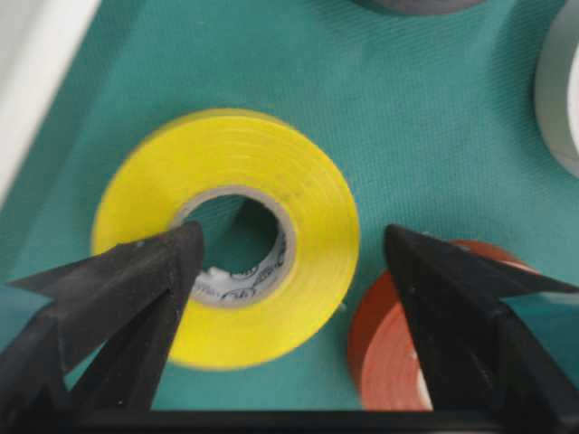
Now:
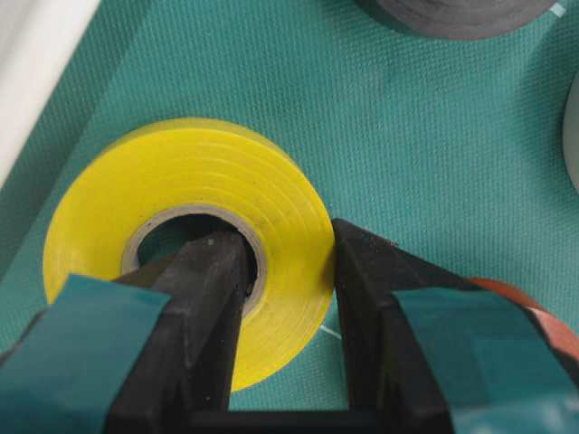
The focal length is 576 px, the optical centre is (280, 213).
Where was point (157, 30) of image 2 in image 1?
[153, 21]
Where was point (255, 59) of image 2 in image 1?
[244, 43]
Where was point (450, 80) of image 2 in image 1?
[425, 55]
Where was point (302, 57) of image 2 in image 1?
[287, 39]
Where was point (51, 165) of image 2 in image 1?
[62, 150]
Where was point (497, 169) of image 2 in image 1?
[474, 136]
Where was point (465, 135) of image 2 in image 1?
[442, 105]
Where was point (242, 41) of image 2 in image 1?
[230, 27]
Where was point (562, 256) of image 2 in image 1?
[541, 215]
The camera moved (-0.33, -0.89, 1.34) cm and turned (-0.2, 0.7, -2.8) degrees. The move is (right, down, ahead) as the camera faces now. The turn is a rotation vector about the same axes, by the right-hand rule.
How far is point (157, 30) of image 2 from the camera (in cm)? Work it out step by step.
Same point in image 1: (153, 21)
Lens distortion: small
Without the rotation = (153, 21) rotated by (0.2, -0.7, 2.8) degrees = (155, 12)
Shift in y = 12 - 30 = -18 px
Pixels from centre = 12 - 213 = -201 px
Depth = (focal length * move down - pixels from centre * move ahead) / shift = (576 * (-0.89) - (-201) * 1.34) / (-18) = (-512.64 - (-269.34)) / (-18) = -243.3 / (-18) = 13.5 cm
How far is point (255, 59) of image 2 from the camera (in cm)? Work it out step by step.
Same point in image 1: (244, 43)
Lens distortion: small
Without the rotation = (244, 43) rotated by (0.2, -0.7, 2.8) degrees = (245, 39)
Shift in y = 39 - 59 = -20 px
Pixels from centre = 39 - 213 = -174 px
Depth = (focal length * move down - pixels from centre * move ahead) / shift = (576 * (-0.89) - (-174) * 1.34) / (-20) = (-512.64 - (-233.16)) / (-20) = -279.48 / (-20) = 14.0 cm
